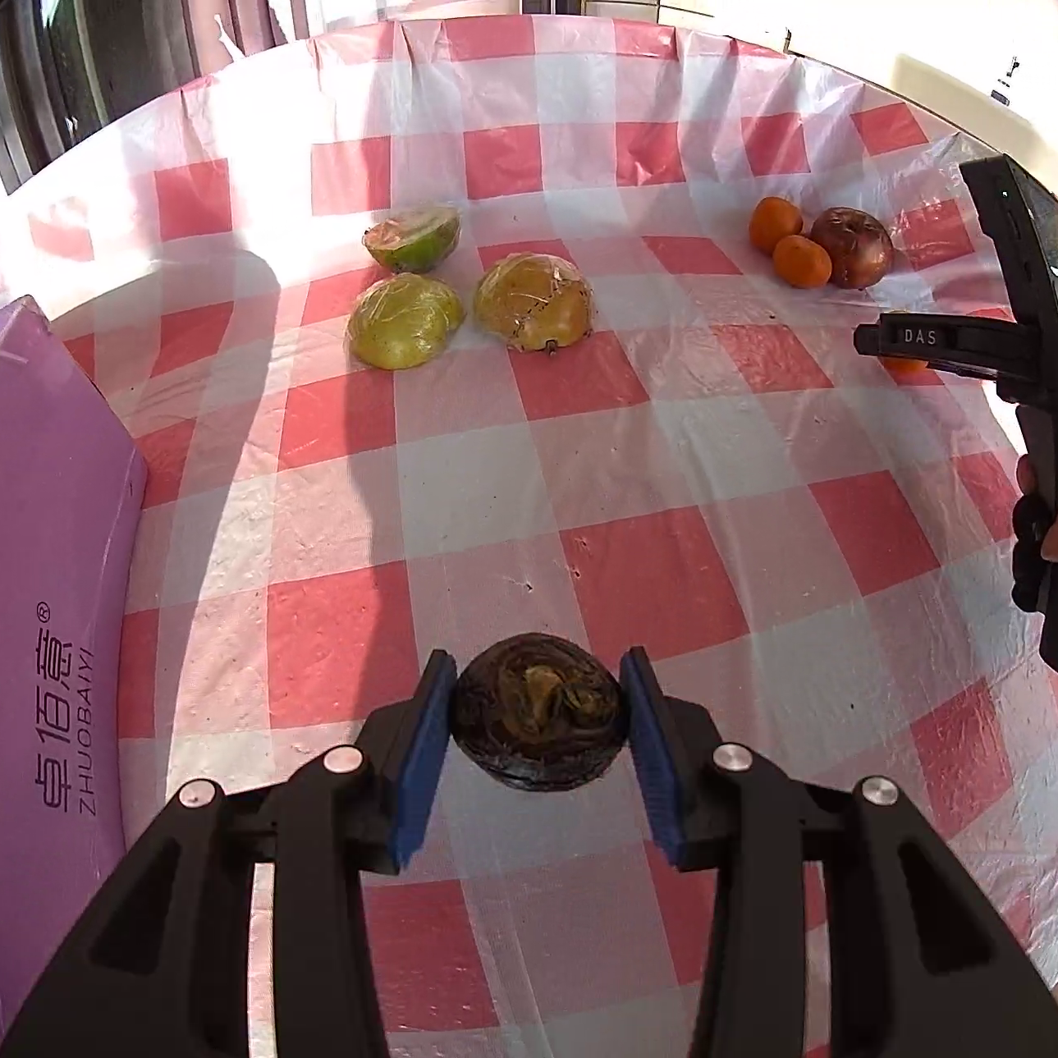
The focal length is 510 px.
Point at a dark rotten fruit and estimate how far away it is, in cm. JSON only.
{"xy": [535, 709], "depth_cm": 10.2}
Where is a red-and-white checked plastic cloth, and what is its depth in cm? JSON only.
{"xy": [722, 491], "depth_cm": 19.8}
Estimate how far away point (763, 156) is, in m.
0.286
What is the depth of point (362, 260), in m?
0.289
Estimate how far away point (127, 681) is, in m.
0.151
